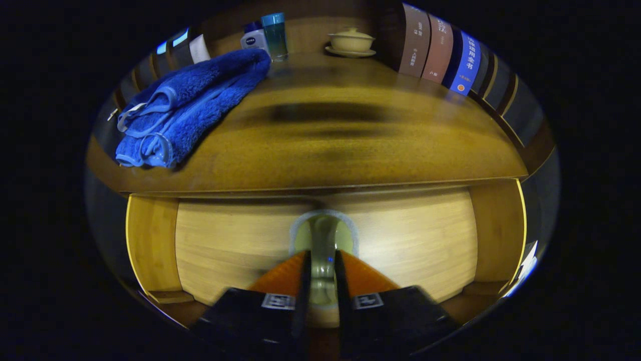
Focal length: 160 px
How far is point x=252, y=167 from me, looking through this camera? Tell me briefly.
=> Estimated at 3.6 inches.
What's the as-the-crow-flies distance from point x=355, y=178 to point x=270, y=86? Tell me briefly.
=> Just about 5.6 inches.
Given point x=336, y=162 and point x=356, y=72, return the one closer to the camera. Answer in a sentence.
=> I'd say point x=336, y=162.
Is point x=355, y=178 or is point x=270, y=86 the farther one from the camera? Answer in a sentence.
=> That's point x=270, y=86.
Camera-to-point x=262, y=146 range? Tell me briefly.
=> Looks like 3.8 inches.
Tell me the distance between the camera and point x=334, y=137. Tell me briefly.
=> Around 3.8 inches.
